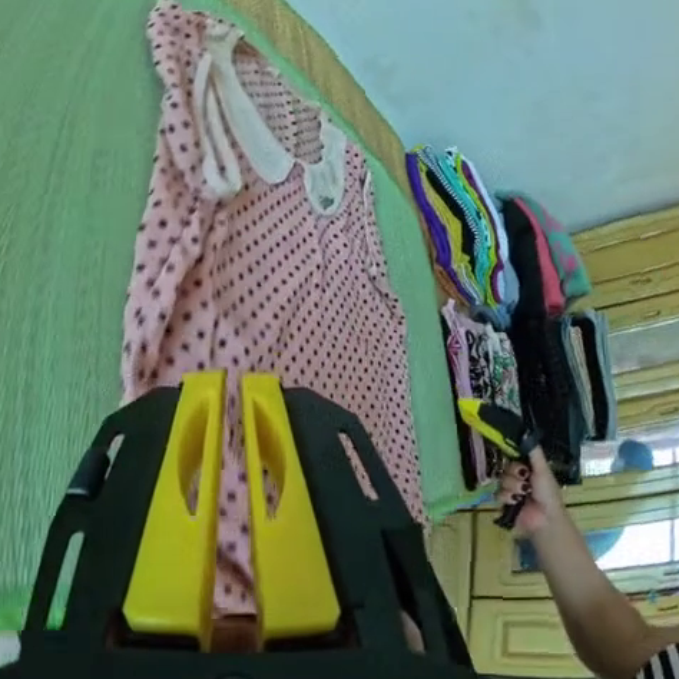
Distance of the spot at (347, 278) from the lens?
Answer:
59.4 cm
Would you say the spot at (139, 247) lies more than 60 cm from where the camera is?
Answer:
no
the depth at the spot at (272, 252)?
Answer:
44.6 cm
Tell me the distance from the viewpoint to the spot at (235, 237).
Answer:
39.2 cm
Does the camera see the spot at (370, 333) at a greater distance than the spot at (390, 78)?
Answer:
no
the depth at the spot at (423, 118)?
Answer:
117.7 cm
